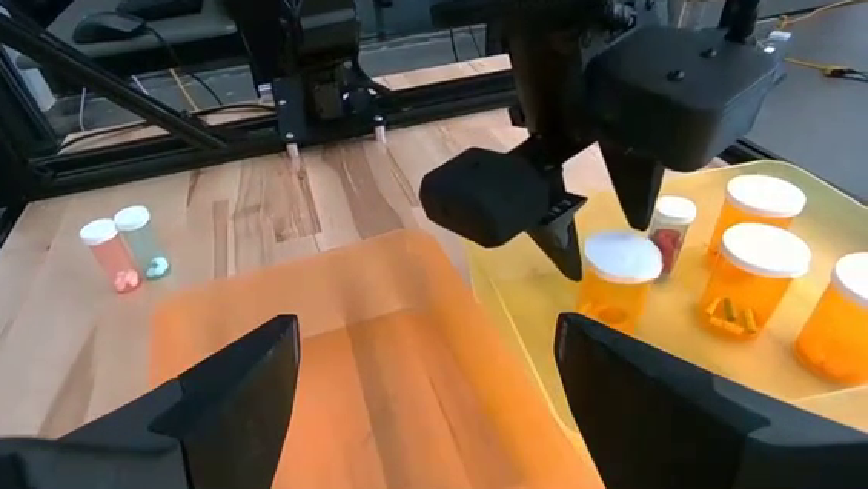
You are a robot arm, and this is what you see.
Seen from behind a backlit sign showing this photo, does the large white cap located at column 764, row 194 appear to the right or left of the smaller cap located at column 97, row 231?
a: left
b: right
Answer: a
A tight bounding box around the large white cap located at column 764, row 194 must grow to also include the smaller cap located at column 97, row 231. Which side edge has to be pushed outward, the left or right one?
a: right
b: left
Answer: b
